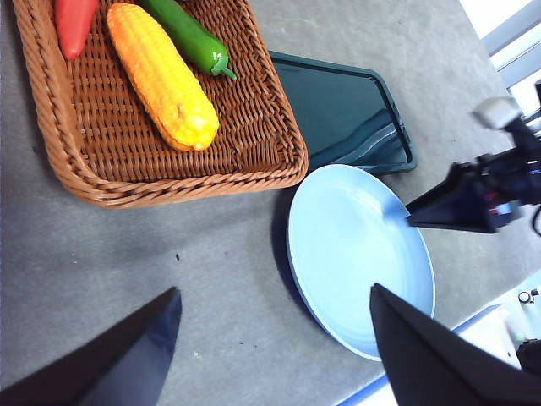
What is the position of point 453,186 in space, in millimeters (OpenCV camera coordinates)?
(190, -18, 415)

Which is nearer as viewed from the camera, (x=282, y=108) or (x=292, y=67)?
(x=282, y=108)

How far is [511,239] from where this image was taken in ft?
2.104

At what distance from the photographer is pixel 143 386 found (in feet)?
0.314

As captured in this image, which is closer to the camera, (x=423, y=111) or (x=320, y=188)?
(x=320, y=188)

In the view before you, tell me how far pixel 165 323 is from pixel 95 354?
0.086 feet

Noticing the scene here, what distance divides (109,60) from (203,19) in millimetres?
118

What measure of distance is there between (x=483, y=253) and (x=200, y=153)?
454mm

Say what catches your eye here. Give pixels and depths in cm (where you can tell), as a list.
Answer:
- corn [161, 77]: 29.2 cm
- green pepper [189, 39]: 34.7 cm
- flat black tray [347, 110]: 51.2 cm
- brown wicker basket [127, 183]
- dark grey table [204, 254]: 31.8 cm

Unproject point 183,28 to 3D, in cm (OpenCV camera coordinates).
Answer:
(-8.5, -15.8, 34.8)

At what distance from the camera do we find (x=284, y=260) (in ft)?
1.183

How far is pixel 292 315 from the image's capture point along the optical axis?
1.122 ft

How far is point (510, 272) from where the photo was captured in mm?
593

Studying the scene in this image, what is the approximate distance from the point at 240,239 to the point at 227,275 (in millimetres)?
35

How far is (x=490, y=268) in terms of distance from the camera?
1.856 feet

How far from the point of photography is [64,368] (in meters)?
0.077

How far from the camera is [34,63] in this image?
0.768 feet
